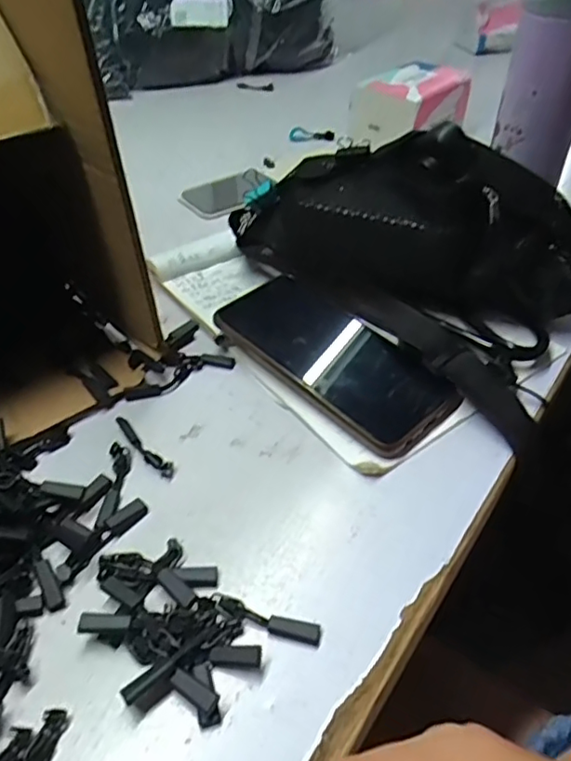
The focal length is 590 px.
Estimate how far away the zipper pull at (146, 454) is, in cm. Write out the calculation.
Edge pixels: (115, 420), (173, 475)
Real size across the line of sight ≈ 4.8 cm
Size in pixels = √((173 − 115)² + (475 − 420)²) = 80 px
Depth = focal length × real size ÷ size in pixels = 590 × 4.8 ÷ 80 = 35.4 cm
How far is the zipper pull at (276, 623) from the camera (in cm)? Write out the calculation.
Edge pixels: (218, 604), (320, 636)
Real size across the line of sight ≈ 5.0 cm
Size in pixels = √((320 − 218)² + (636 − 604)²) = 107 px
Depth = focal length × real size ÷ size in pixels = 590 × 5.0 ÷ 107 = 27.6 cm
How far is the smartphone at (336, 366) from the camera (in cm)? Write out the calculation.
Edge pixels: (245, 294), (431, 431)
Real size across the line of sight ≈ 15.3 cm
Size in pixels = √((431 − 245)² + (431 − 294)²) = 231 px
Depth = focal length × real size ÷ size in pixels = 590 × 15.3 ÷ 231 = 39.1 cm
